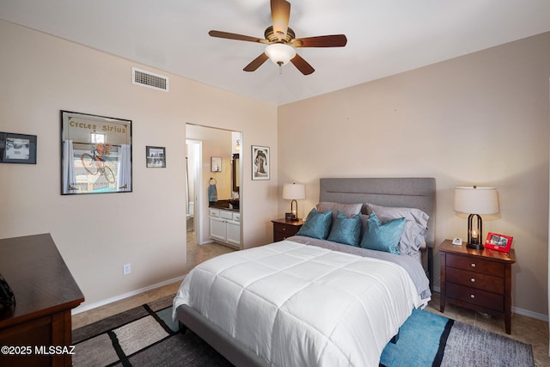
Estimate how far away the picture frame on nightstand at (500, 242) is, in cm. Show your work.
Edges: (485, 239), (512, 245)
Physical span ≈ 27.4 cm
Span in pixels = √((512 - 485)² + (245 - 239)²) = 28 px
Focal length ≈ 250 px
Distance from the camera = focal length · physical span / span in pixels = 250 · 27.4 / 28 = 244.6 cm
